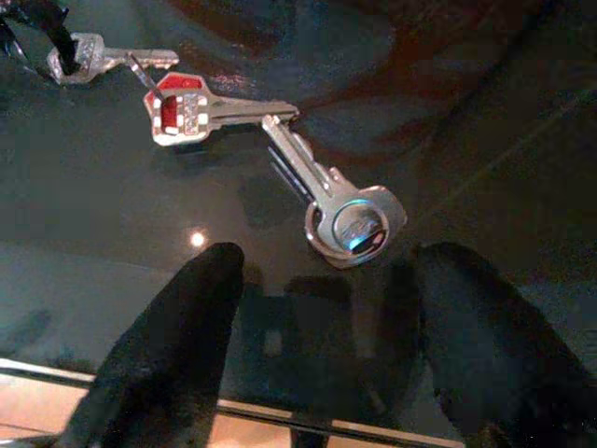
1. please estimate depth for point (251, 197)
about 13.2 cm
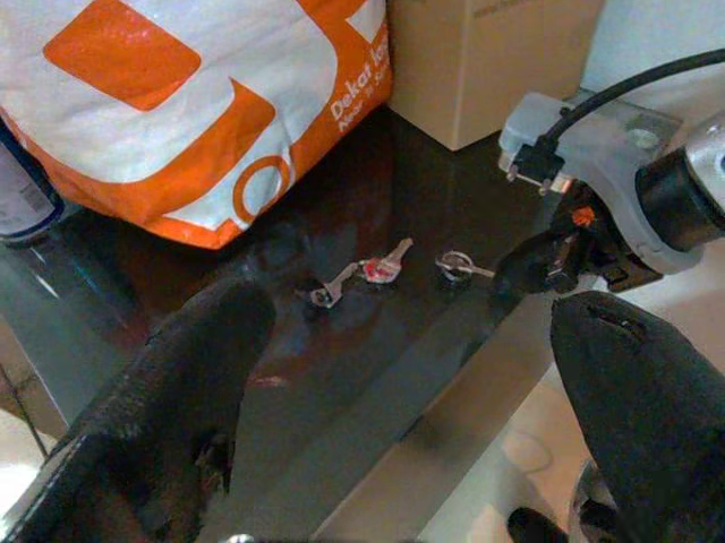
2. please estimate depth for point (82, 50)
about 24.1 cm
